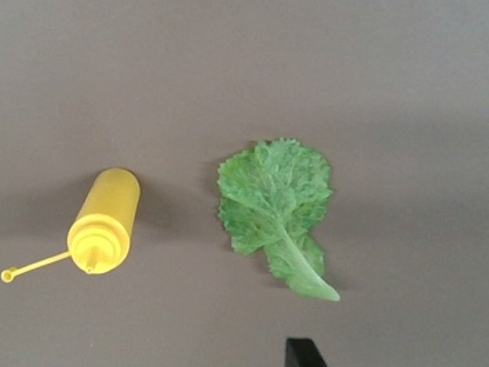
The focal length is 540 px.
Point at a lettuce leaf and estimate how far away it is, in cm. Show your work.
Pixel: (277, 193)
Endpoints: (271, 143), (281, 279)
Size in pixels = sqrt((281 - 271)**2 + (279 - 143)**2) = 136 px
True size ~ 13.6 cm
Distance = focal length * true size / size in pixels = 540 * 13.6 / 136 = 54.0 cm
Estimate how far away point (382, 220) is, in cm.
53.2
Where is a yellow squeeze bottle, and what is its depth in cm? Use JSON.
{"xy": [99, 236], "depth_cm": 38.8}
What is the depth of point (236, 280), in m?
0.555
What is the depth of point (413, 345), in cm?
56.3
